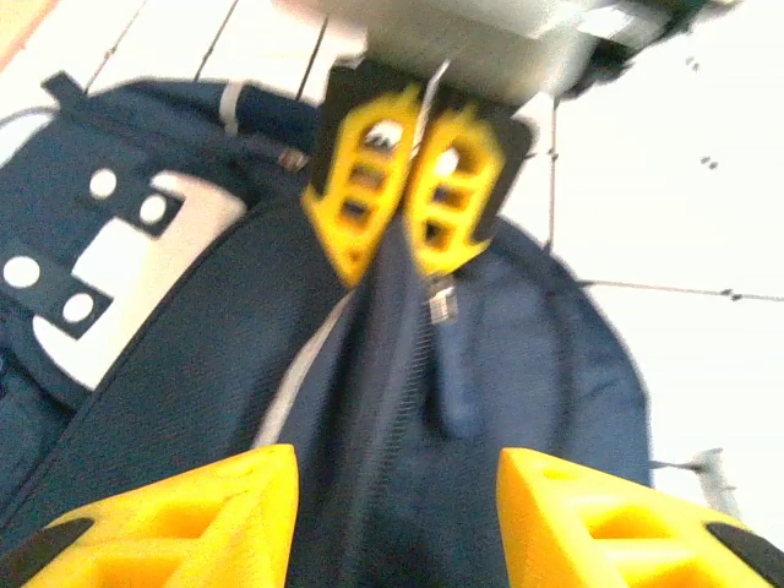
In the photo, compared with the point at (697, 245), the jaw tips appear lower.
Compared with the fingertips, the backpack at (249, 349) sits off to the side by 6.3 centimeters to the left.
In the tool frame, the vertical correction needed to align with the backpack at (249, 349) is 4.1 centimeters down.
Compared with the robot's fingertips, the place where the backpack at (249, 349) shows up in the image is higher.
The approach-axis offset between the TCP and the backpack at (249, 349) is 10.8 centimeters.
